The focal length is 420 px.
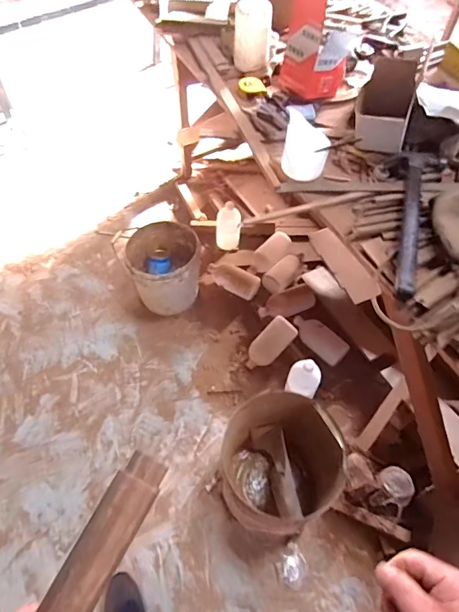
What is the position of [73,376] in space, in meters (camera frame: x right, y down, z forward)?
(-0.536, 0.242, 1.443)

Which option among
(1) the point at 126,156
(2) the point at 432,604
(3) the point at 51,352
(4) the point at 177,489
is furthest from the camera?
(1) the point at 126,156

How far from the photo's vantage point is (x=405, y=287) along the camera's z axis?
0.73 metres

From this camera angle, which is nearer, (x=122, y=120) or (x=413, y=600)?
(x=413, y=600)

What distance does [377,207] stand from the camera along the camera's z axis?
885 millimetres

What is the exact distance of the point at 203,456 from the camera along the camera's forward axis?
4.283ft

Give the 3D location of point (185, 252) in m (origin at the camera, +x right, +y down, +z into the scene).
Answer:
(-0.160, -0.191, 1.514)

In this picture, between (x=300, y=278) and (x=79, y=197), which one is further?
(x=79, y=197)

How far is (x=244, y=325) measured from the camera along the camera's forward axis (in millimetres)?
1536

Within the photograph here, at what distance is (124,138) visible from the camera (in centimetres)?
212.8

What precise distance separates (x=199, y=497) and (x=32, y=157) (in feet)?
5.59

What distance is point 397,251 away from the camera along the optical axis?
80.8cm

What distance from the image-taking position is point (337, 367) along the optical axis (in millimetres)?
1412

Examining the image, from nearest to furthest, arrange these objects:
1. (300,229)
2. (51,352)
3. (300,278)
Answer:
(51,352), (300,278), (300,229)

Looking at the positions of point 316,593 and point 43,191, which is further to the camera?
point 43,191

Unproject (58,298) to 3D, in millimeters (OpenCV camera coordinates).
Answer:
(-650, -27, 1599)

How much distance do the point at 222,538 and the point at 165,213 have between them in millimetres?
1280

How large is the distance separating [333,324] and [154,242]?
70.4 centimetres

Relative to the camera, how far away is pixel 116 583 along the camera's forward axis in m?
1.03

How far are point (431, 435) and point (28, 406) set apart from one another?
1.20 metres

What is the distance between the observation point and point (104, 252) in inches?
67.62

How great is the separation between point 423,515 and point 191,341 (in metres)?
0.89

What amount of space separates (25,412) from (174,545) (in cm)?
63.3
